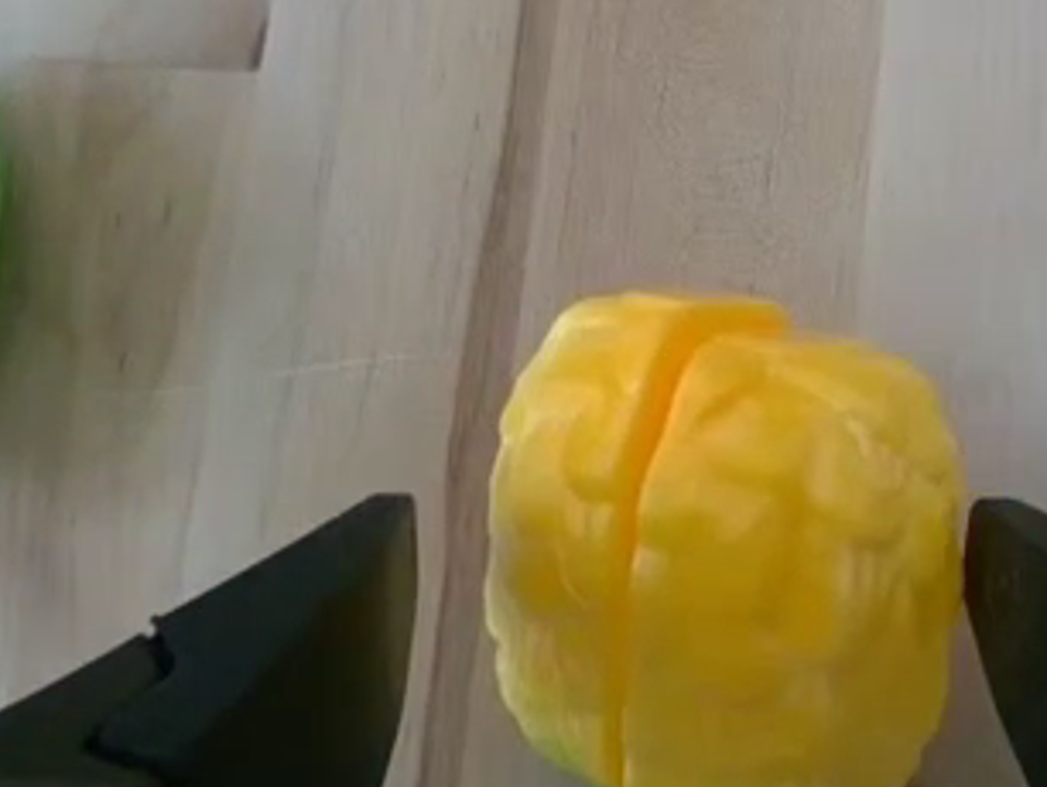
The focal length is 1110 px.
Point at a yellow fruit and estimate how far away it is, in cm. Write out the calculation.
Position in the image: (727, 521)
Opposite edges: (494, 563), (958, 591)
Apparent size = √((958 - 494)² + (591 - 563)²) = 465 px
Real size ≈ 4.5 cm
Distance from the camera = focal length × real size / apparent size = 1110 × 4.5 / 465 = 10.7 cm
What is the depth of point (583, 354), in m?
0.109
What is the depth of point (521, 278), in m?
0.151
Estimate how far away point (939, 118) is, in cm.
14.2
